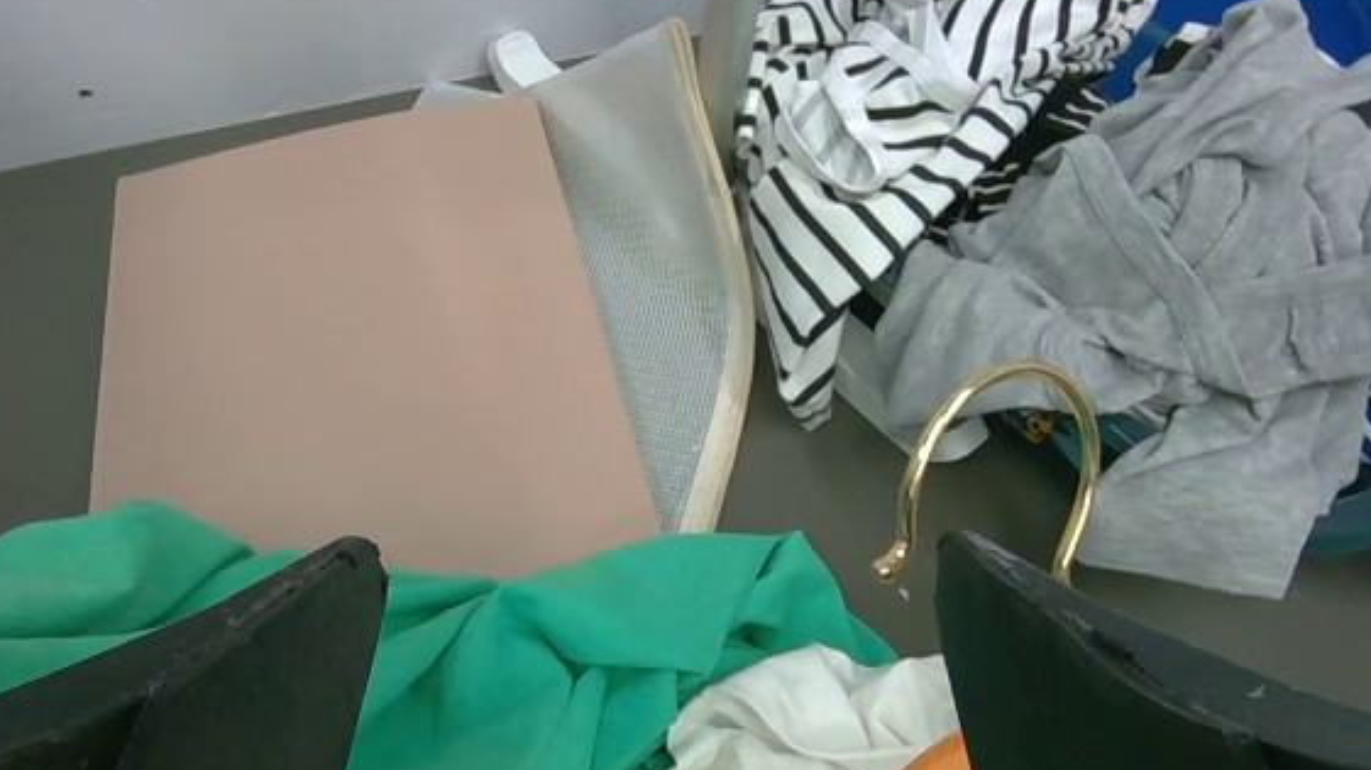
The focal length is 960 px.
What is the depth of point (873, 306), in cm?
50.2
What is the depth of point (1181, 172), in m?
0.369
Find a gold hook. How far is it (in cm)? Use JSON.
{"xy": [995, 372], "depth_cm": 36.3}
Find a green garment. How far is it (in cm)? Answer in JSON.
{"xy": [524, 700], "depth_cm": 31.0}
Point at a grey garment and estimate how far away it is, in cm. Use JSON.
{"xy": [1208, 255], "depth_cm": 36.5}
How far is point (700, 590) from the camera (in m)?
0.351
